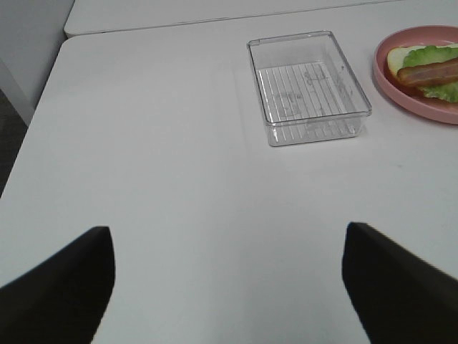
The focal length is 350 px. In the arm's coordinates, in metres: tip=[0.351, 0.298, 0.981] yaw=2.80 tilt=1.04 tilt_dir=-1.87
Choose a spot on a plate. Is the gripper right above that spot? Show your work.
Plate: at (439, 110)
Going straight down, the gripper lands: below the image
Error right in the image ~ 0.265 m
Error up in the image ~ 0.282 m
Image right, in the arm's axes = (cos(yaw), sin(yaw)) = (cos(2.80), sin(2.80)) = (-0.942, 0.335)
Image up, in the arm's axes = (-sin(yaw), cos(yaw)) = (-0.335, -0.942)
Move = error right * image right + error up * image up = 0.265 * (-0.942, 0.335) + 0.282 * (-0.335, -0.942) = (-0.344, -0.177) m
New position = tip + move = (0.351, 0.298) + (-0.344, -0.177) = (0.007, 0.121) m
Length of the move = sqrt((-0.344)**2 + (-0.177)**2) = 0.387 m
Lined up (within 0.02 m)? 0.387 >= 0.02, so no
